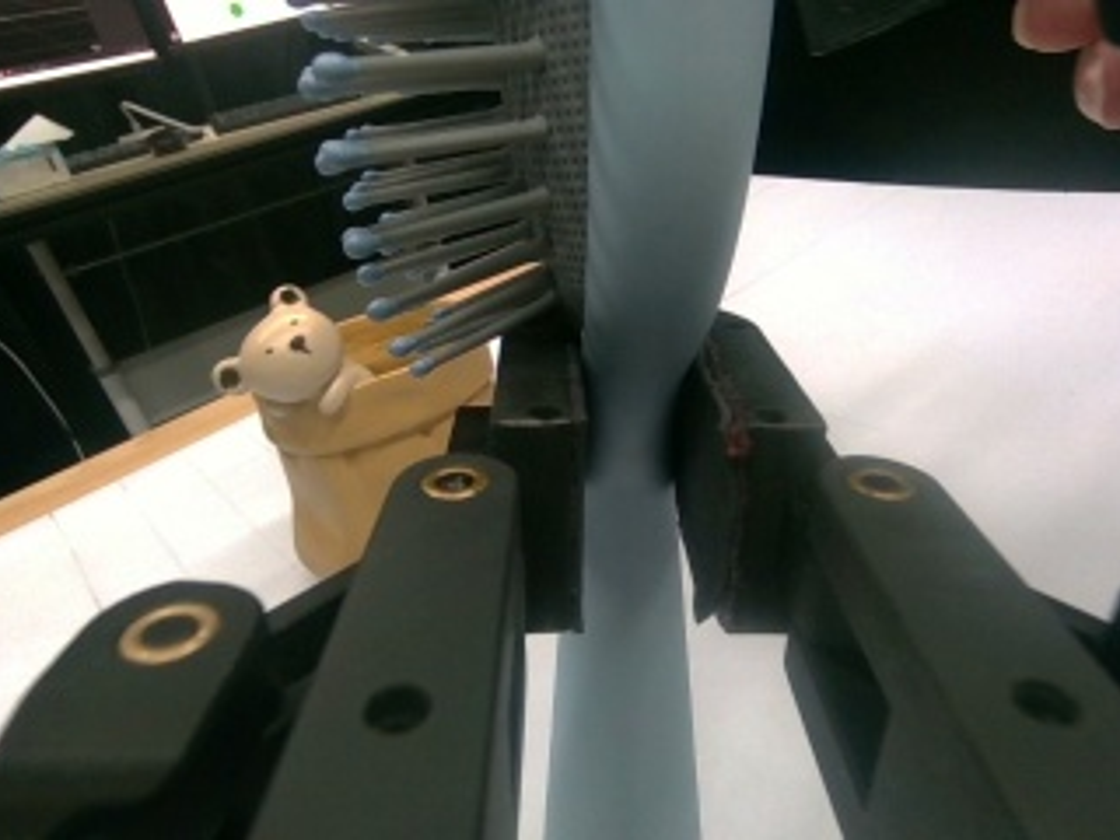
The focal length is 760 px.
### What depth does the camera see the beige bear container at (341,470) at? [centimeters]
22.6

